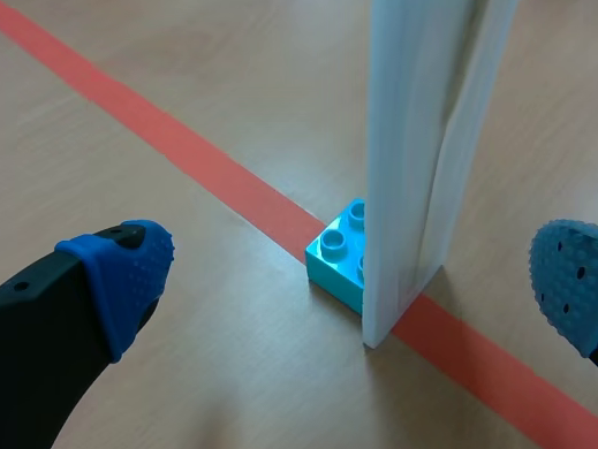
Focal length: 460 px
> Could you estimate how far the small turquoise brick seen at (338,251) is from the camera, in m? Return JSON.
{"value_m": 0.156}
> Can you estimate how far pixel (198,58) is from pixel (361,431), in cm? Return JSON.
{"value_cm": 21.8}
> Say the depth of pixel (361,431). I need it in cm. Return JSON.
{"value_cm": 14.0}
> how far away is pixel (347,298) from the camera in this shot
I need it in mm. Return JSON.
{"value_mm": 161}
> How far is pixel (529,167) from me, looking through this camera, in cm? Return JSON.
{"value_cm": 19.8}
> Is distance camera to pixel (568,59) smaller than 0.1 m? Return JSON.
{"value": false}
